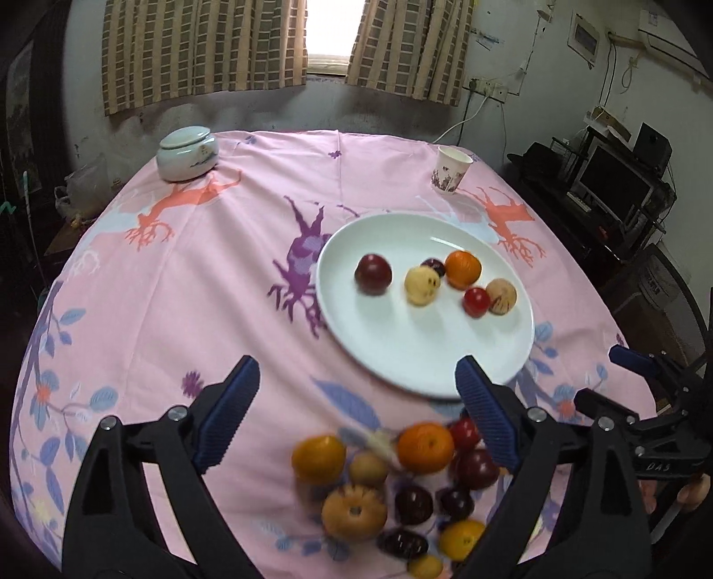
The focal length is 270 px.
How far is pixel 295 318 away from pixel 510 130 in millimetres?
1434

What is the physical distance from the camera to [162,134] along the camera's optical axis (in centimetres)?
85.0

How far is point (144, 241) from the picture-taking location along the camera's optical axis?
308 mm

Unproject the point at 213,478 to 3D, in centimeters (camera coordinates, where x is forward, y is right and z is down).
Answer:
(15.3, -11.3, 15.5)

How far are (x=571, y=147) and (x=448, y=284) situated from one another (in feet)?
4.620

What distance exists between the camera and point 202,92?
0.709 m

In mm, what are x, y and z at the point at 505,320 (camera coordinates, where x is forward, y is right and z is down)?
(295, 180, 46)

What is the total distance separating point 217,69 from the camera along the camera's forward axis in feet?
2.207

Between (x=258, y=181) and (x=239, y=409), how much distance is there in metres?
0.424

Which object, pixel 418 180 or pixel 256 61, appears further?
pixel 256 61

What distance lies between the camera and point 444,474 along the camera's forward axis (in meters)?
0.181

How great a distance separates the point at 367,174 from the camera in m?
0.505

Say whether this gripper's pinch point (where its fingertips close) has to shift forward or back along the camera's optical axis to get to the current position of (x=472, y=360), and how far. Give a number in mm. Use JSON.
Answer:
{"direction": "back", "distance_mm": 27}

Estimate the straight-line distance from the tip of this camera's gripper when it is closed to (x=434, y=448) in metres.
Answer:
0.114

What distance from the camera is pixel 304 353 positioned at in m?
0.244

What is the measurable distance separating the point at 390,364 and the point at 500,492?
17.0 centimetres

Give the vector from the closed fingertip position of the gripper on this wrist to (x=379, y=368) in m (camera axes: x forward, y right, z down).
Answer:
(0.082, 0.019, 0.034)

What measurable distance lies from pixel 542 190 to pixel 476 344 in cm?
111.5

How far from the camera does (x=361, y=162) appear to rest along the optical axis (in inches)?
21.14

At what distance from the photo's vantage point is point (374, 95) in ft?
3.097

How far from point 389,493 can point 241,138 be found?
2.409 ft

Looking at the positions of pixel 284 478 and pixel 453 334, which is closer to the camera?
pixel 284 478

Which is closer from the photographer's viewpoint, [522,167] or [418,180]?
[418,180]

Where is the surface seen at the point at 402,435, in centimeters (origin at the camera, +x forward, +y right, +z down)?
(18.7, 3.6, 11.9)

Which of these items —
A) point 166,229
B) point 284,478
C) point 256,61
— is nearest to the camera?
point 284,478

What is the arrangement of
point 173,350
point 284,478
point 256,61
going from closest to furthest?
point 284,478
point 173,350
point 256,61

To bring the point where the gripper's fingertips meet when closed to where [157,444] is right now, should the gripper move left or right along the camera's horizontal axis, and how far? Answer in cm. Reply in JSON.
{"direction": "left", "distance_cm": 5.5}
